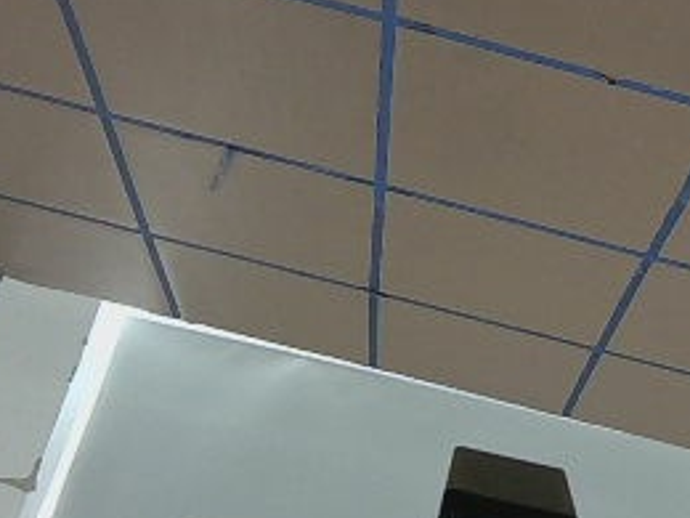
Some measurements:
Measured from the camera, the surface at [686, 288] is 1.07 meters away.
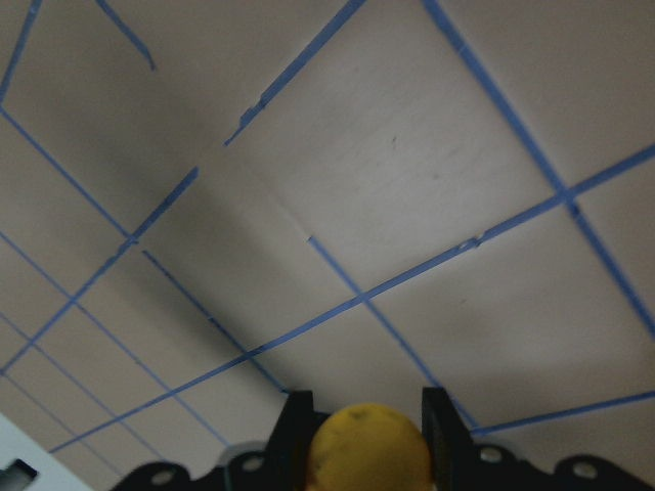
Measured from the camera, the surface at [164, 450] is 1.01 meters away.
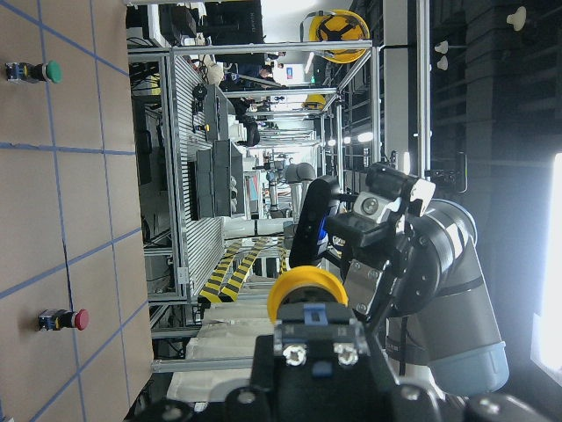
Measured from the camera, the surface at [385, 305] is 0.26 meters away.
